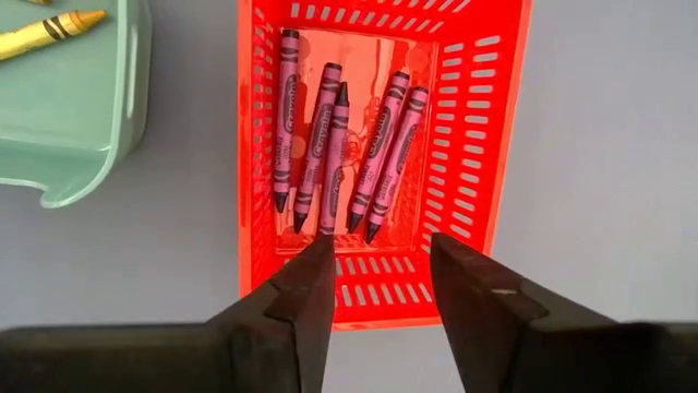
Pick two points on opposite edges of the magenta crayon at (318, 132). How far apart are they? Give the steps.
True span ≈ 9.1 cm
Endpoints: (296, 233), (334, 63)
Apparent span = √((334 − 296)² + (233 − 63)²) = 174 px
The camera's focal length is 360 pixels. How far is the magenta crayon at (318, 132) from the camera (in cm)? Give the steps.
Distance = focal length × true span / apparent span = 360 × 9.1 / 174 = 18.8 cm
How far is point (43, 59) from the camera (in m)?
0.157
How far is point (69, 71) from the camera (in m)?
0.161
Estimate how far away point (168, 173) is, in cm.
18.2
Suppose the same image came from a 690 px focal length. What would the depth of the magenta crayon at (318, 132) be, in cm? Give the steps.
Distance = focal length × true span / apparent span = 690 × 9.1 / 174 = 36.1 cm
